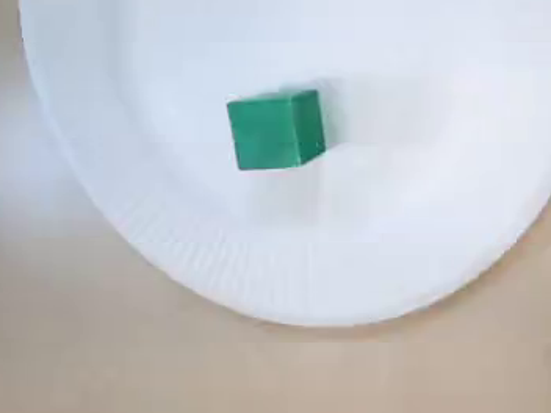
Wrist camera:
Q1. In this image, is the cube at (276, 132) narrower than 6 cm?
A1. Yes.

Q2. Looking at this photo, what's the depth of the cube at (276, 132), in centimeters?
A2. 17.4 cm.

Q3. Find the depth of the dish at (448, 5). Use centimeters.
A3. 16.3 cm.

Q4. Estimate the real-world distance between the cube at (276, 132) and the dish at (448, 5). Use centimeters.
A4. 6.4 cm.

